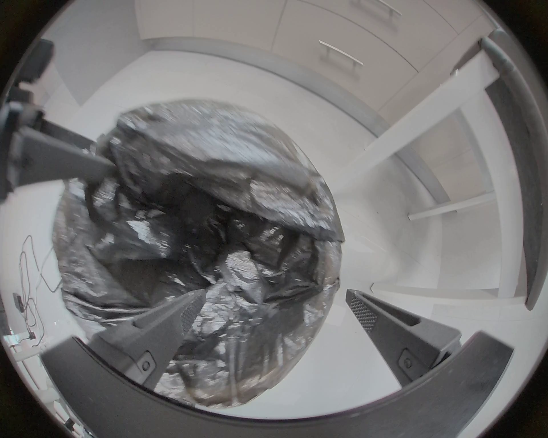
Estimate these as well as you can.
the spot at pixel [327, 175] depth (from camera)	418 millimeters
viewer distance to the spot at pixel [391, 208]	471 millimeters
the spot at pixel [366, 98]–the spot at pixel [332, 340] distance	798 millimeters
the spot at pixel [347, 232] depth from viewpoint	399 millimeters
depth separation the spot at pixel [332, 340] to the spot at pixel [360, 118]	188 millimeters
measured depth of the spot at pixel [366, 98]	385 millimeters
